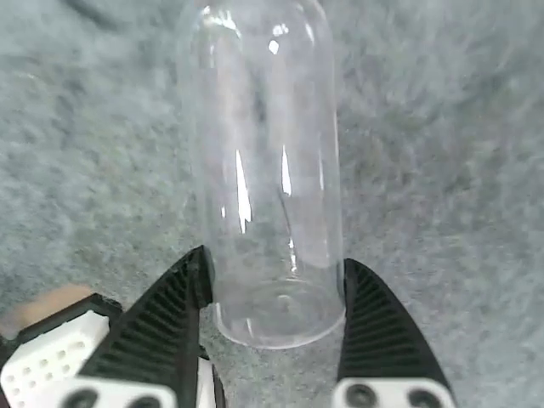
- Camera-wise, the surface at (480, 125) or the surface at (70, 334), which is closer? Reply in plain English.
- The surface at (480, 125) is nearer.
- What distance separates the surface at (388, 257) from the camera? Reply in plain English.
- Roughly 171 mm.
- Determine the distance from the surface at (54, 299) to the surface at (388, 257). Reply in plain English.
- It comes to 157 mm.
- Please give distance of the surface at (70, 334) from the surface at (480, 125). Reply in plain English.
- Somewhere around 196 mm.
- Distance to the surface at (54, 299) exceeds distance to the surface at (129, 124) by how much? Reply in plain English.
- My estimate is 32 mm.
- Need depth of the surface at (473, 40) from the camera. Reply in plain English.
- Estimated at 141 mm.
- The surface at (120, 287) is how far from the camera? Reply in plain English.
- Depth: 178 mm.
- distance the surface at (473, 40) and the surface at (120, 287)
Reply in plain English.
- The distance is about 179 mm.
